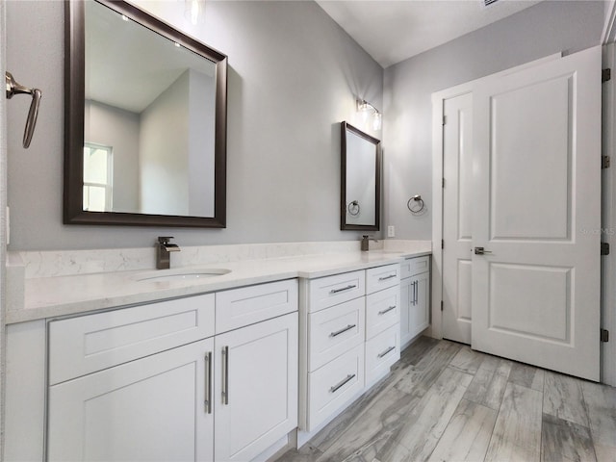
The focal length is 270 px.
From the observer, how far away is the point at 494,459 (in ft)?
4.12

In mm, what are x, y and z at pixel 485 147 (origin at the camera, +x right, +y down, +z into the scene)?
(1509, -707, 2330)

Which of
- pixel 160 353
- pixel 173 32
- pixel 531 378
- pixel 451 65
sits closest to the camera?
pixel 160 353

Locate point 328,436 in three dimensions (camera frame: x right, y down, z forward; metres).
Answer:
(0.11, 1.05, 1.40)

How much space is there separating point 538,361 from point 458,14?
287 cm

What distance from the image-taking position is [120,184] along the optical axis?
1231 mm

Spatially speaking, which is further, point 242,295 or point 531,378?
point 531,378

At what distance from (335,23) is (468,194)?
1.94m

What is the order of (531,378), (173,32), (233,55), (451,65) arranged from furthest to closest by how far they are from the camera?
(451,65) → (531,378) → (233,55) → (173,32)

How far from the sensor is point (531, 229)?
2123 mm

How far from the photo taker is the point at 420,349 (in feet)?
7.98

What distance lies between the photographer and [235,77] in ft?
5.42

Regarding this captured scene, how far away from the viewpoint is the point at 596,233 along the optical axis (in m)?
1.87

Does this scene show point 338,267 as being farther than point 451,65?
No

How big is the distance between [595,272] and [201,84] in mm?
2789

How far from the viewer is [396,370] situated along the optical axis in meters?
2.06

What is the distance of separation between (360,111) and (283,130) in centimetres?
110

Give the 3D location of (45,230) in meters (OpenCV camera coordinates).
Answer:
(-1.00, 0.00, 1.04)

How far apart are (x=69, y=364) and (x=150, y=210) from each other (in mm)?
773

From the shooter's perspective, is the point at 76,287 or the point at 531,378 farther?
the point at 531,378

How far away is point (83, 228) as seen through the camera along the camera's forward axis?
3.70ft

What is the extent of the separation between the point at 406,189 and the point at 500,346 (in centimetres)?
162

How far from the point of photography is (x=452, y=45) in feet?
8.63
